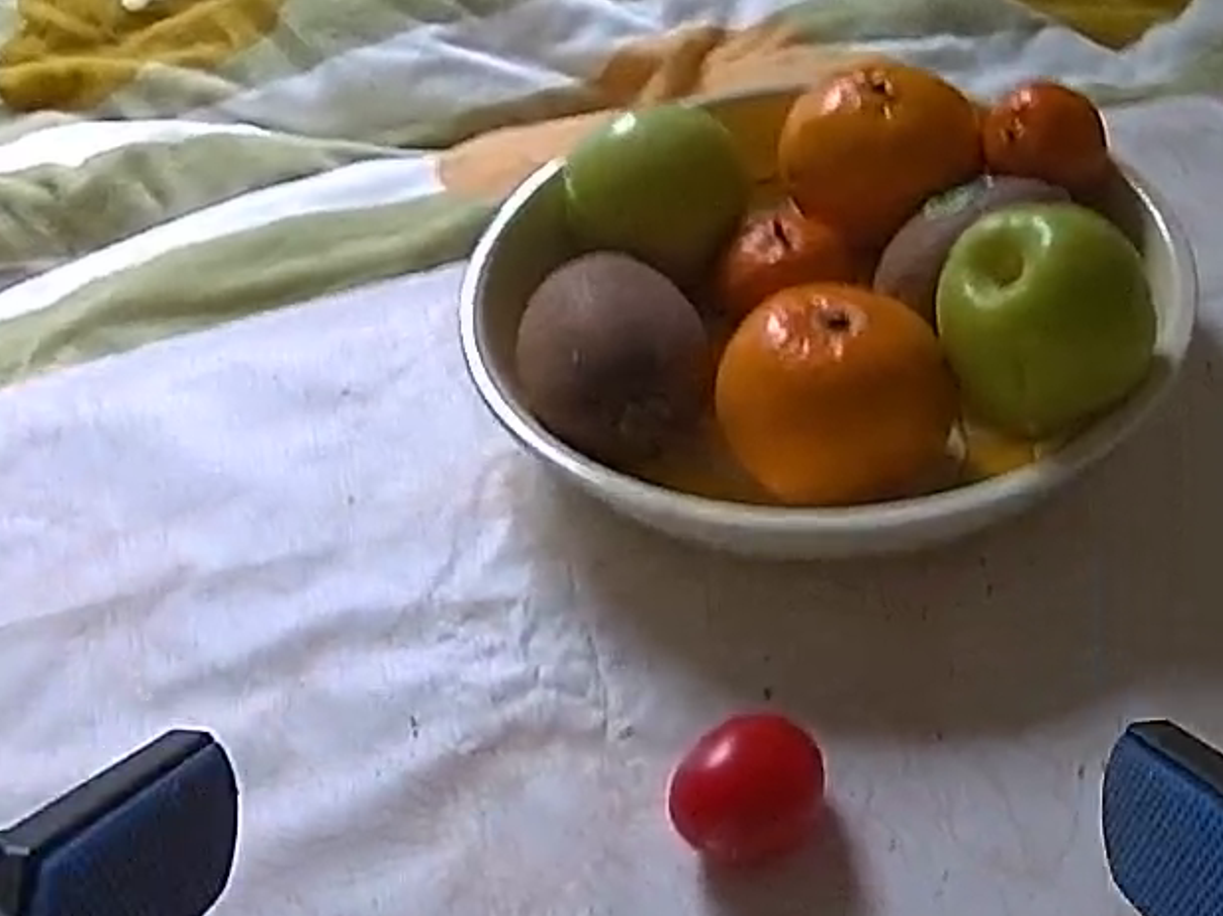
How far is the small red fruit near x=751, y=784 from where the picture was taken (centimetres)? I'd estimate 29.1 centimetres.
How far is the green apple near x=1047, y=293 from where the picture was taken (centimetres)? I'd estimate 32.7 centimetres.
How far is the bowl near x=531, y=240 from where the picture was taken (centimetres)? I'd estimate 43.0 centimetres.
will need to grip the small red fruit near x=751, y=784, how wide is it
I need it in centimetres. Something like 3.3 centimetres.
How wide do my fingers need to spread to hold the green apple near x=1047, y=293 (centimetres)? About 5.1 centimetres across.
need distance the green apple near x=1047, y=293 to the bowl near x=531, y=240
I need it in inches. Best guess: 6.5 inches.
